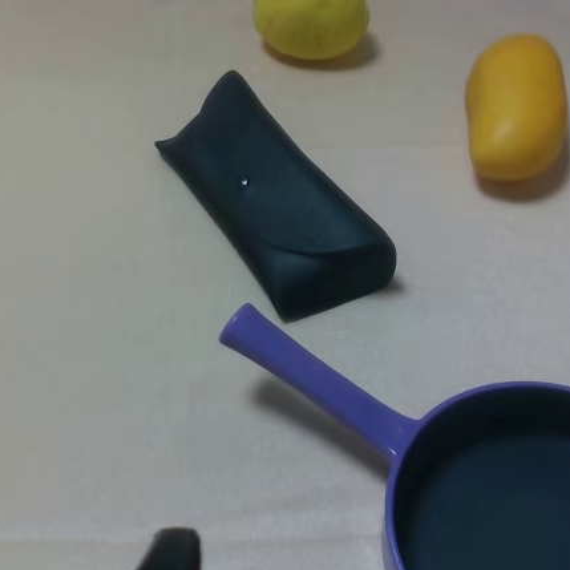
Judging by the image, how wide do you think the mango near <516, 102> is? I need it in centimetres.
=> Roughly 5.9 cm.
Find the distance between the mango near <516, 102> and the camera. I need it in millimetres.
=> Roughly 483 mm.
